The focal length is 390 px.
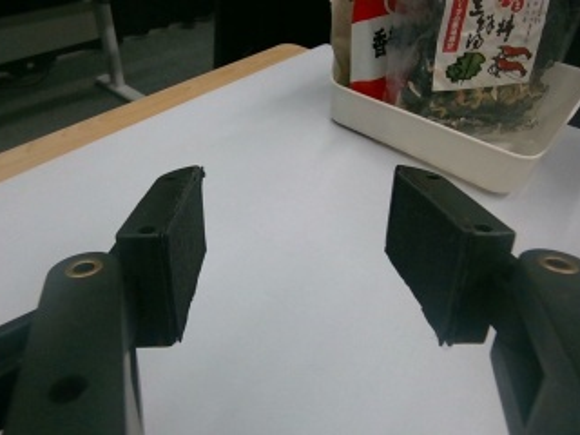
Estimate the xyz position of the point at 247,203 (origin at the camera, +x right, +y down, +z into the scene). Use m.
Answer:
(-0.038, -0.012, 0.348)

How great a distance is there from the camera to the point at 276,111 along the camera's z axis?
0.476 meters

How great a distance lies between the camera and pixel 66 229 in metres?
0.303

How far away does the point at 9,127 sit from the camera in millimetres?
1536

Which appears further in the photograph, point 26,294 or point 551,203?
point 551,203

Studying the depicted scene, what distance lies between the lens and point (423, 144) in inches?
15.82

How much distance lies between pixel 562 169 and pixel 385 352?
0.331 meters

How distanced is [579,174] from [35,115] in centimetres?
187.2

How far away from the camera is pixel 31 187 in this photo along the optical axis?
0.334 meters

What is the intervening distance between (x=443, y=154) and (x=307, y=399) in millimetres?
275

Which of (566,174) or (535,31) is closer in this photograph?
(535,31)

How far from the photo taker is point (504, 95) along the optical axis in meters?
0.400

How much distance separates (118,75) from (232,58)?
1.936 feet

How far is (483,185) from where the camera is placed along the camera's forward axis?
0.388m

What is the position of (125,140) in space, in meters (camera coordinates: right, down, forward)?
(-0.170, -0.080, 0.400)

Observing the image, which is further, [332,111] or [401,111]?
[332,111]

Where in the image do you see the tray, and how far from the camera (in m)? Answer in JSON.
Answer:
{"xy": [470, 151], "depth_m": 0.374}

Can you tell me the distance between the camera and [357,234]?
0.333 m
